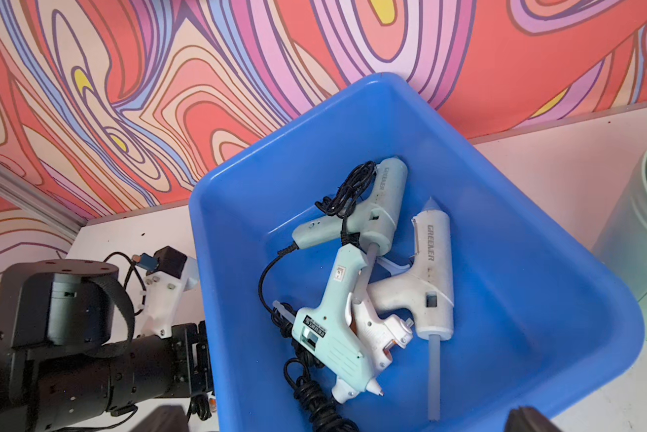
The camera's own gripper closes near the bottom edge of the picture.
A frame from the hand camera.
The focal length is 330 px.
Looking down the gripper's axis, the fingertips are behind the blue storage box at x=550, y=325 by 18 centimetres.
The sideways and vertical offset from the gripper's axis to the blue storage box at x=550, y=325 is 18 centimetres right and 11 centimetres down.
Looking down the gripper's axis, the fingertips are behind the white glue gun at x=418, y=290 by 24 centimetres.
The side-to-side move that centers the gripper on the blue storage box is 18 centimetres right.
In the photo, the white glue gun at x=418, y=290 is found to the right of the gripper.
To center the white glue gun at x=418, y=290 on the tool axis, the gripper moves 7 centimetres right and 12 centimetres down.
